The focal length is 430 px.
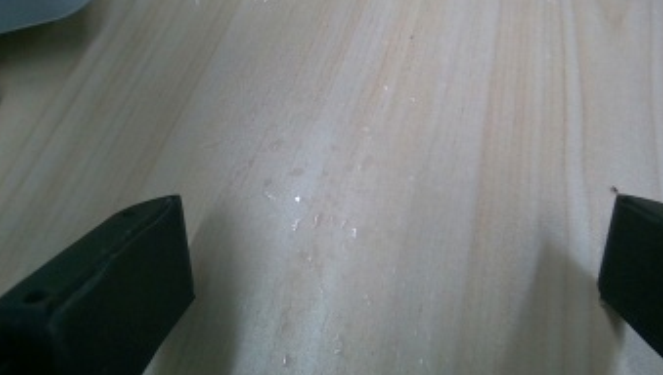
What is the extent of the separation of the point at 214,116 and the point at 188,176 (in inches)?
0.77

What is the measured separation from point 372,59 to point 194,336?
0.09 m

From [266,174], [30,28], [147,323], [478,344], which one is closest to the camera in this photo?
[147,323]

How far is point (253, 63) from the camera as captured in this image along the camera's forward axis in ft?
0.42

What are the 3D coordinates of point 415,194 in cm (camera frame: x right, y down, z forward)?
(2.1, 0.2, 10.7)

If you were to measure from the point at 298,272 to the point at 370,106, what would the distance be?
51 millimetres

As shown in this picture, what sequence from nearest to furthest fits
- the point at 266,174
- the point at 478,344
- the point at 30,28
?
the point at 478,344 < the point at 266,174 < the point at 30,28

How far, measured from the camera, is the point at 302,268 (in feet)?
0.33

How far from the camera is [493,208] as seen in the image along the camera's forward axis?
0.342 ft

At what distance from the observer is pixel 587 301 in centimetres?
9.4

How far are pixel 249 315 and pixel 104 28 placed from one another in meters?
0.10

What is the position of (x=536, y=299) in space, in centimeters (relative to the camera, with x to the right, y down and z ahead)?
(4.7, 2.6, 9.4)

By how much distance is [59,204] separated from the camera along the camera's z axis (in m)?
0.11

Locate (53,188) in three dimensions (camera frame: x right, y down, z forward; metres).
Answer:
(-0.071, 0.000, 0.112)

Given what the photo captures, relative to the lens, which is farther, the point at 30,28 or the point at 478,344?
the point at 30,28

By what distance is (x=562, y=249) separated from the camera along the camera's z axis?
9.9 cm

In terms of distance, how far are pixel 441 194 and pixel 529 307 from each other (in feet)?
0.11

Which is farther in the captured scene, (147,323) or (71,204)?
(71,204)

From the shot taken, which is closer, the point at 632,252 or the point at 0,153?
the point at 632,252

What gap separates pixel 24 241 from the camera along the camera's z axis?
106mm

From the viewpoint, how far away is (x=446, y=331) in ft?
0.30

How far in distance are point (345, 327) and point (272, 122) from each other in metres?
0.06

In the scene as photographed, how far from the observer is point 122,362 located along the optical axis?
0.211ft
